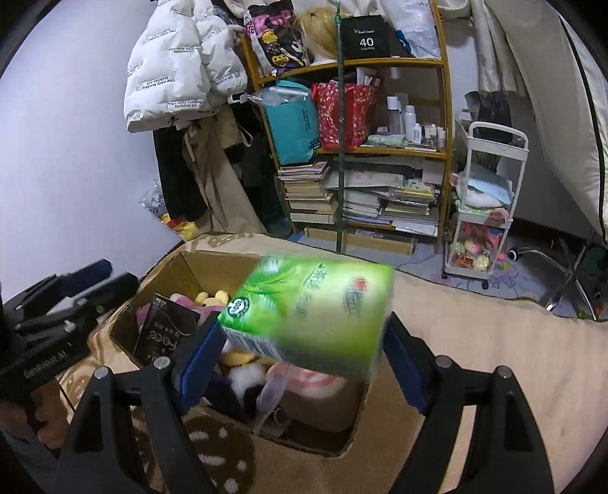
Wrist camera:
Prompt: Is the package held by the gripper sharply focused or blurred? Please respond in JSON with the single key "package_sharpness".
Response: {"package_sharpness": "blurred"}

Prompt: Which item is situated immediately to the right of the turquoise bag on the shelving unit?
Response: A red patterned bag is next to the turquoise bag.

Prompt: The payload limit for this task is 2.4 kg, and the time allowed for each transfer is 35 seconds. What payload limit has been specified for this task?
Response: The specified payload limit is 2.4 kg.

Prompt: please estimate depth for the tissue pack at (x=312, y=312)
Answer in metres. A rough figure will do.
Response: Roughly 0.09 m

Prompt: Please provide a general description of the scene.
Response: The image shows a cluttered indoor room in which a gripper holds a green package above an open cardboard box of soft toys and other items. The box rests on a beige, patterned fabric surface. Behind it are hanging garments, a shelving unit filled with bags, bottles and stacked printed material, and a white wheeled cart.

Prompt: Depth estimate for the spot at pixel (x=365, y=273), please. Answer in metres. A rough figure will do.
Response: Roughly 0.10 m

